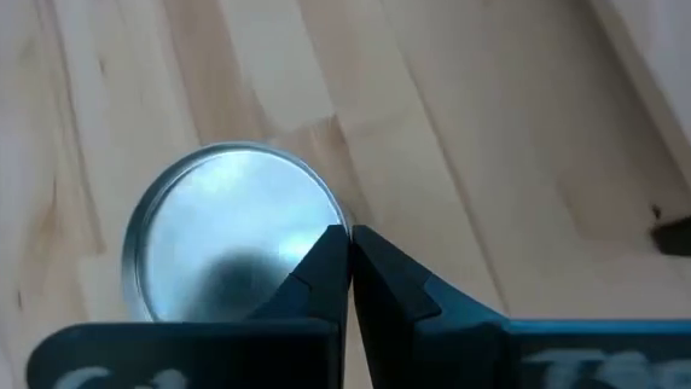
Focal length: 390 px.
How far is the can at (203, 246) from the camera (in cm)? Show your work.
Actual size ≈ 6.9 cm
Edges: (131, 310), (301, 160)
Size in the image = √((301 − 131)² + (310 − 160)²) = 227 px
Distance from the camera = focal length × actual size / size in the image = 390 × 6.9 / 227 = 11.9 cm
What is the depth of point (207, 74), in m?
0.23
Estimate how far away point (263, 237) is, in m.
0.12
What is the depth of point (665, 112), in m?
0.14
